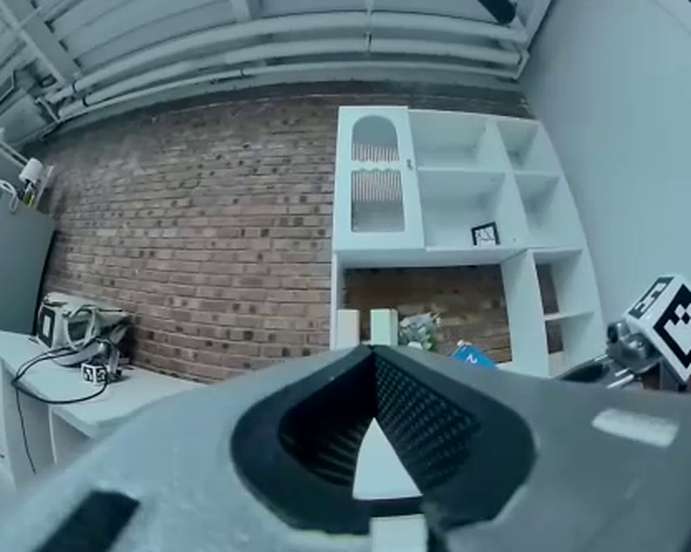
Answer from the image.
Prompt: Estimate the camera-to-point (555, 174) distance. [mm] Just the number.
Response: 808

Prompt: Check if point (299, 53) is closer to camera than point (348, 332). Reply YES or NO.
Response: NO

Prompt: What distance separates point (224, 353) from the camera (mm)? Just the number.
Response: 1079

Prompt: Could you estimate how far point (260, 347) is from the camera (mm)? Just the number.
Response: 1076

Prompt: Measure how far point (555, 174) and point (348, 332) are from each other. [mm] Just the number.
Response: 1067

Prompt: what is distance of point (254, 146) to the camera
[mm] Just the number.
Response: 1273

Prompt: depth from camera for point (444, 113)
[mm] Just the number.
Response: 898

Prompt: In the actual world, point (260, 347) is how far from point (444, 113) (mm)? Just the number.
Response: 1310

